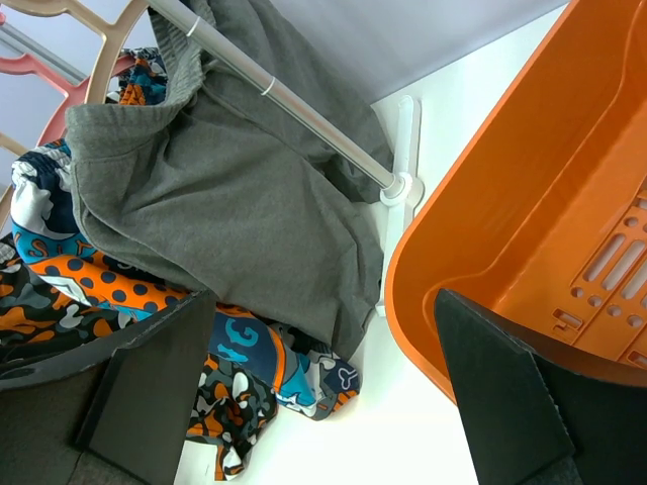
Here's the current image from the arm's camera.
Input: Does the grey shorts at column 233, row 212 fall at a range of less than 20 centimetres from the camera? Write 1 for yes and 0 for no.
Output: 0
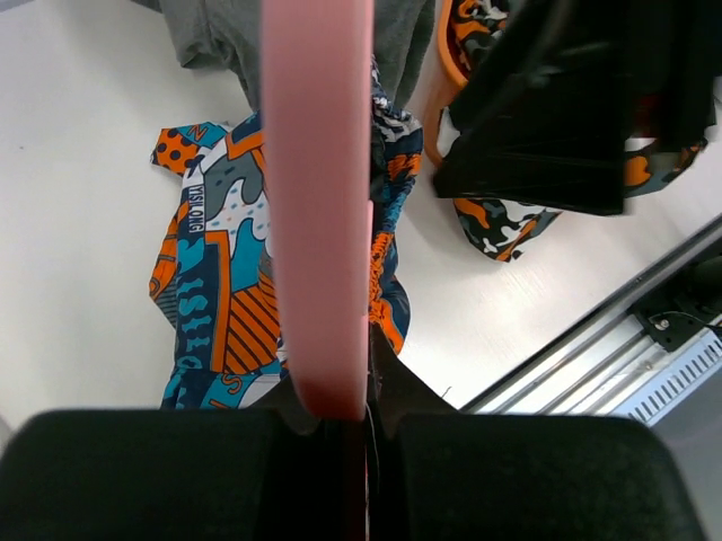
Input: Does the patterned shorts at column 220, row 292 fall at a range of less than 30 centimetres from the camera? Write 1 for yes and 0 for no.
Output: 0
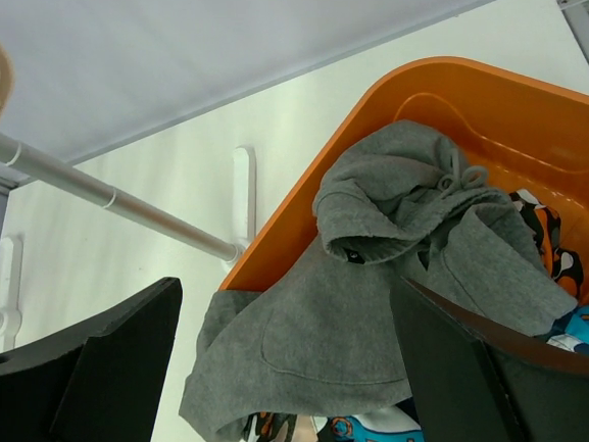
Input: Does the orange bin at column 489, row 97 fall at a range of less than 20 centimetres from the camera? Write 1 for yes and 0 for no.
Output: 0
